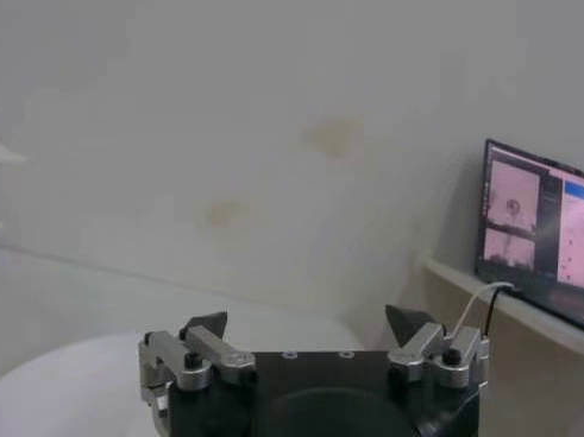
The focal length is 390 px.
Depth of the flat white plate at column 62, row 381 from the viewer?
A. 21.5 centimetres
B. 33.0 centimetres
Answer: B
Taking depth into account, what's the distance between the flat white plate at column 62, row 381 and the spot at pixel column 313, row 337?
A. 38.0 centimetres
B. 63.6 centimetres
Answer: A
Find the depth of the spot at pixel column 512, row 418.
A. 154.7 centimetres
B. 82.7 centimetres
C. 44.2 centimetres
Answer: B
